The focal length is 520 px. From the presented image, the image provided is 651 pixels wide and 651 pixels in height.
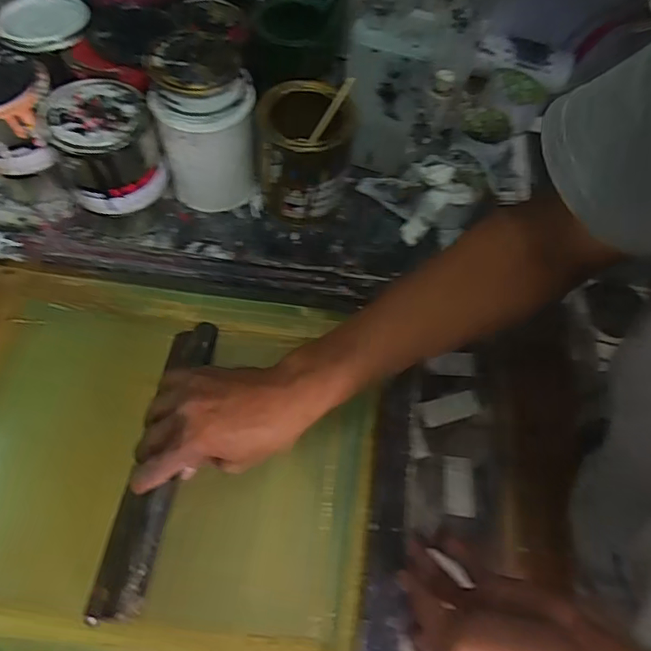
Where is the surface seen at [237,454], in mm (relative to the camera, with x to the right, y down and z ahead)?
(-64, 92, 387)

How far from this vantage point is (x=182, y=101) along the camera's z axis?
52.5cm

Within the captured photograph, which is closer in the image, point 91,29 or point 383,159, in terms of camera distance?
point 91,29

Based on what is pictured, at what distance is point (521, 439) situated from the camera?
546 millimetres

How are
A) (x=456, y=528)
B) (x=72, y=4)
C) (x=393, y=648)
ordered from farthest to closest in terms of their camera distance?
(x=72, y=4) > (x=456, y=528) > (x=393, y=648)

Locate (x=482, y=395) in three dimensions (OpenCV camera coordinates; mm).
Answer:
(170, 73, 574)

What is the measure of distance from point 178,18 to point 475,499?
637 mm

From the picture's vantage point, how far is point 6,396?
1.732 feet

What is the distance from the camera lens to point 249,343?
1.774 feet

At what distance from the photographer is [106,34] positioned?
0.555 metres

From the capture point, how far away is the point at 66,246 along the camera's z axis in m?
0.561

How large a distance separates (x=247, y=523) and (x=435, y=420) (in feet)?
0.724

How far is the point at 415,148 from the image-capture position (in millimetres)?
723

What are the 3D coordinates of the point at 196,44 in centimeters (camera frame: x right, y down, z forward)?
(-14.2, -30.8, 53.3)

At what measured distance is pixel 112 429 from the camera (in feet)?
1.709

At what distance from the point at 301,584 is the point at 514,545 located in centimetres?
20.8

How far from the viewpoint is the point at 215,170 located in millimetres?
605

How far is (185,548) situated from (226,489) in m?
0.055

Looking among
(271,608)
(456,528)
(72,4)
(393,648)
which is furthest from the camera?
(72,4)

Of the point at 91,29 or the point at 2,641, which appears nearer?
the point at 2,641

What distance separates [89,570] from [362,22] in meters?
0.586

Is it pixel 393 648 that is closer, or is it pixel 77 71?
pixel 393 648

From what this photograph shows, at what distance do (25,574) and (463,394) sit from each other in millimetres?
441
